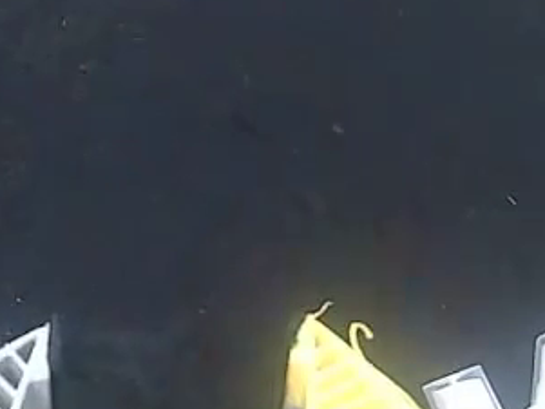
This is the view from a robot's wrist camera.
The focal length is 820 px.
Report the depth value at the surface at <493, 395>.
From where the picture was taken, the surface at <493, 395> is about 9 inches away.
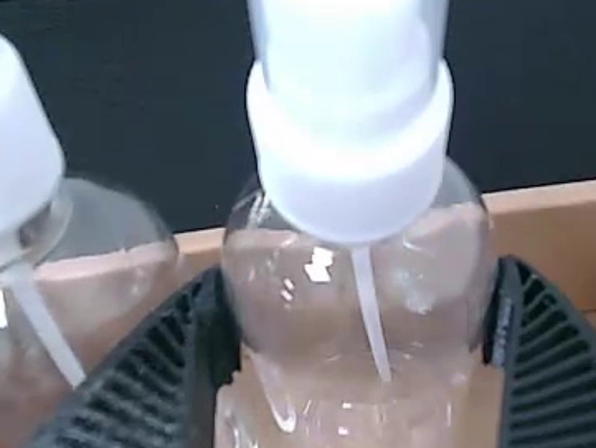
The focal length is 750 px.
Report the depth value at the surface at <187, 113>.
From where the picture was taken, the surface at <187, 113> is about 10 inches away.
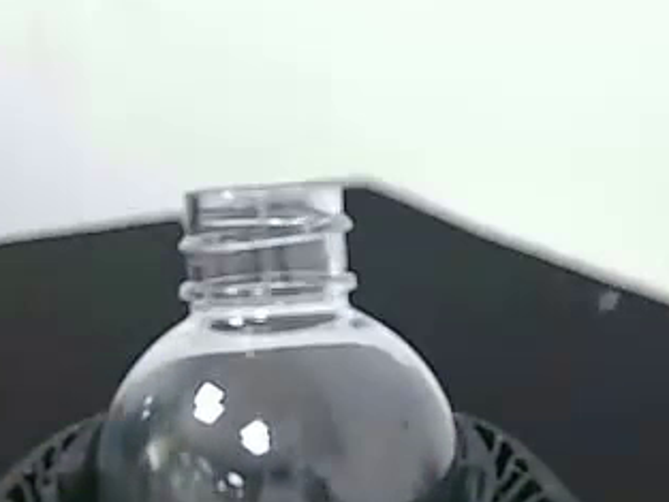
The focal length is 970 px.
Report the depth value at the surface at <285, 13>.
From where the picture was taken, the surface at <285, 13> is about 23 inches away.
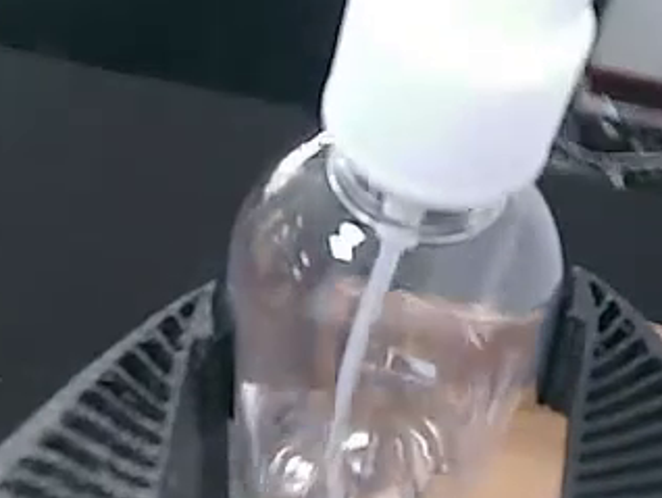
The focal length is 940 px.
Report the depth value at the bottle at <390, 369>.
From where the picture was taken, the bottle at <390, 369> is about 5 inches away.
